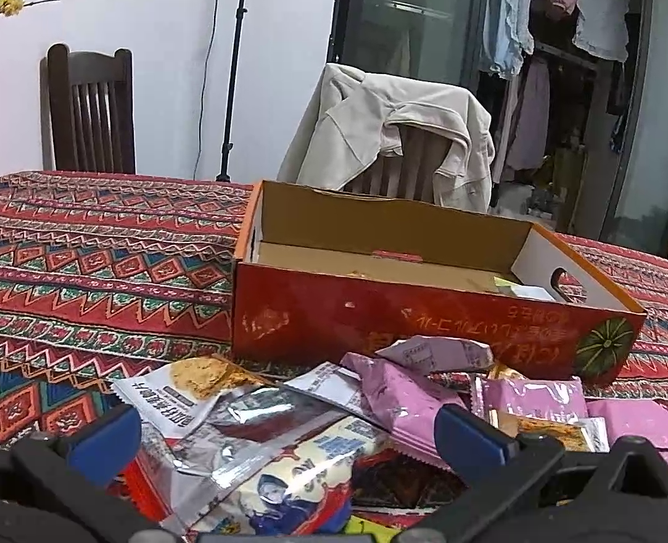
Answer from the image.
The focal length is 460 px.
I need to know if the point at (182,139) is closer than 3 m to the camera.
Yes

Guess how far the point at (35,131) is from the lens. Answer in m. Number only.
0.71

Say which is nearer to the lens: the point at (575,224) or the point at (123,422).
point at (123,422)

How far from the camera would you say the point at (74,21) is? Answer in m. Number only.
0.76

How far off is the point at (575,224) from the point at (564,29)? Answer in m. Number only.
1.76

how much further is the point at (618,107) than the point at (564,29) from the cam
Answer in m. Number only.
0.51

